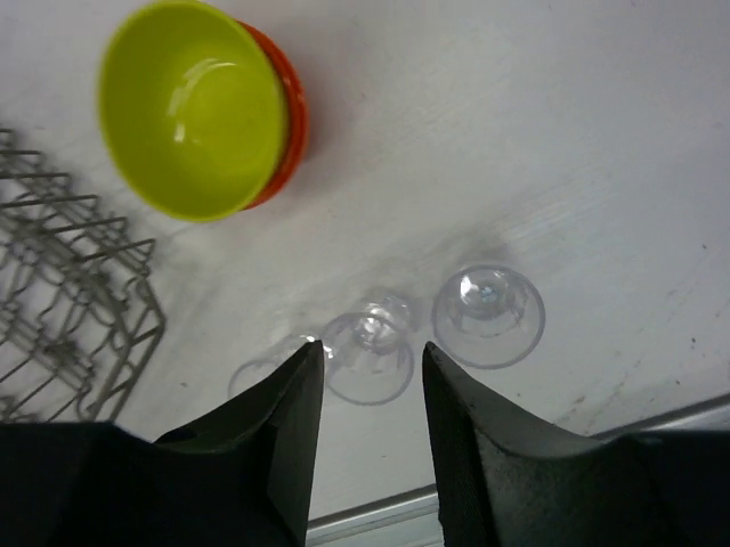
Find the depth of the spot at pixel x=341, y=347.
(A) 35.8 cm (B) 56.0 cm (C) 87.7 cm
(A) 35.8 cm
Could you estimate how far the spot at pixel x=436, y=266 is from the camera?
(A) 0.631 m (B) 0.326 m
(B) 0.326 m
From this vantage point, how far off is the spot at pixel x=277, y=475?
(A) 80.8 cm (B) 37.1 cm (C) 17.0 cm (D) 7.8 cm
(D) 7.8 cm
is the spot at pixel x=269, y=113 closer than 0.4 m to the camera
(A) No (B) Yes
(B) Yes
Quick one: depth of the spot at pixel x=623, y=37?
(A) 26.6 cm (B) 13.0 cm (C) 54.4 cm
(A) 26.6 cm
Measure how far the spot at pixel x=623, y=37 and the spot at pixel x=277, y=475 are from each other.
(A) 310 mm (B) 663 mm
(A) 310 mm
